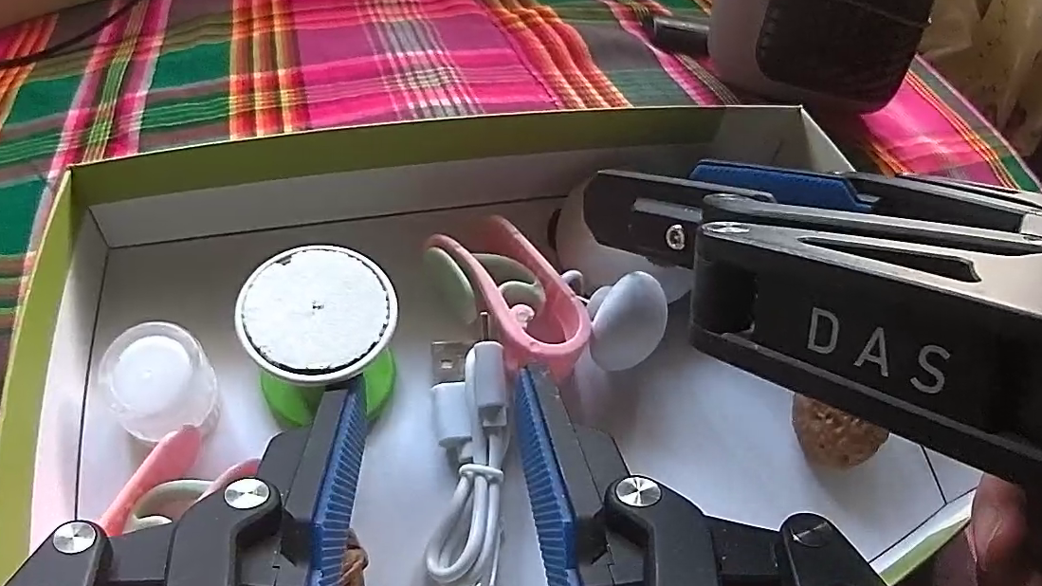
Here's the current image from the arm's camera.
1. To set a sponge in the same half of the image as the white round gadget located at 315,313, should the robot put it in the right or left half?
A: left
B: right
A
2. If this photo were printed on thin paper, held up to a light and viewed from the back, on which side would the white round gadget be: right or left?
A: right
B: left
A
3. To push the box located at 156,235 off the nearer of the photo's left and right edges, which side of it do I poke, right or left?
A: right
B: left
A
